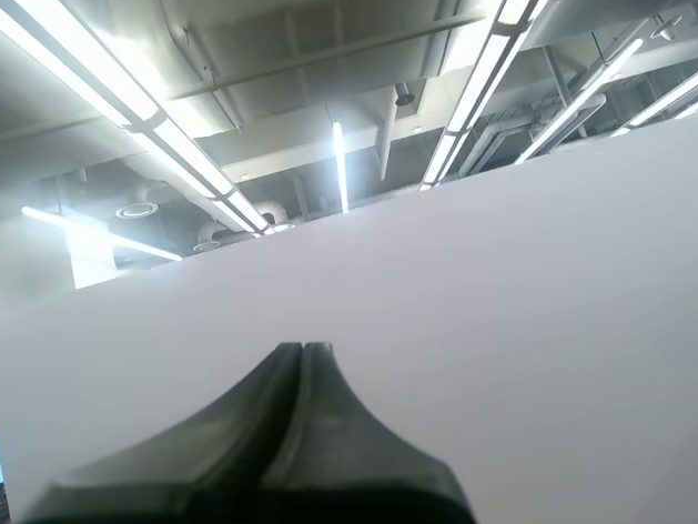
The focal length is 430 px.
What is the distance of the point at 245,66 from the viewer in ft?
7.126

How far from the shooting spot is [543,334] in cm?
55.4

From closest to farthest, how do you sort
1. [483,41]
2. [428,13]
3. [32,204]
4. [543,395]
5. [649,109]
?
[543,395]
[428,13]
[483,41]
[32,204]
[649,109]

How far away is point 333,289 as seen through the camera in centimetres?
57.4

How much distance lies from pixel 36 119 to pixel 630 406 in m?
2.875

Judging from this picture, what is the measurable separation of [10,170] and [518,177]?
319.1 cm

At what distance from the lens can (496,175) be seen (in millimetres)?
591

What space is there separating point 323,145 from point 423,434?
3.588 m

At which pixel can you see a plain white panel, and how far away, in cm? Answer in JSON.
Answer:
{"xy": [513, 329], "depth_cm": 55.5}

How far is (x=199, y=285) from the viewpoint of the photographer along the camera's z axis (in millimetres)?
599

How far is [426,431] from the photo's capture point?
21.36 inches

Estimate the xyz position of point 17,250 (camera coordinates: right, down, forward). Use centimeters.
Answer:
(-274.8, -9.7, 357.0)

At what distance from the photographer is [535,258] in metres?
0.568

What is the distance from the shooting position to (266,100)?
2.530 m

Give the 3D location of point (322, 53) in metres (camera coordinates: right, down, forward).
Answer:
(-0.139, -1.086, 2.236)

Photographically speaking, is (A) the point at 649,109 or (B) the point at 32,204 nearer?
(B) the point at 32,204

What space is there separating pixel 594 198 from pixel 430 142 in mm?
4683

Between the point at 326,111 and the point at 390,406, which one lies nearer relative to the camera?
the point at 390,406
